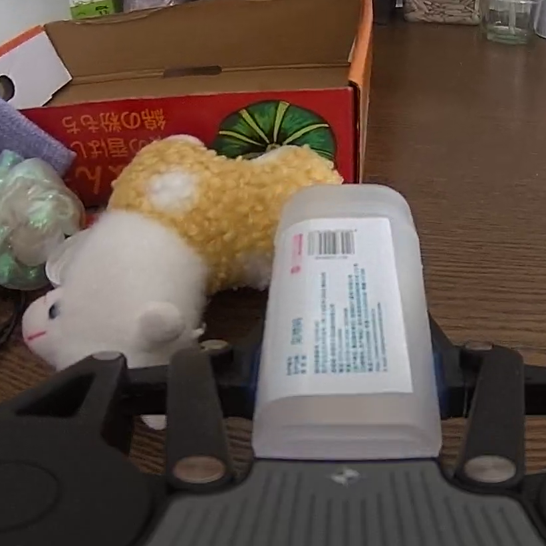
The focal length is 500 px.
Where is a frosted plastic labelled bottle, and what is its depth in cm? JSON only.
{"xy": [347, 361], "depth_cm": 8.8}
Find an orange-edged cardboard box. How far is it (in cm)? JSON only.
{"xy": [247, 76], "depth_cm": 42.2}
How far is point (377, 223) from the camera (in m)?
0.12
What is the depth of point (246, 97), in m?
0.21
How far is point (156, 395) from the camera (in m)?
0.09
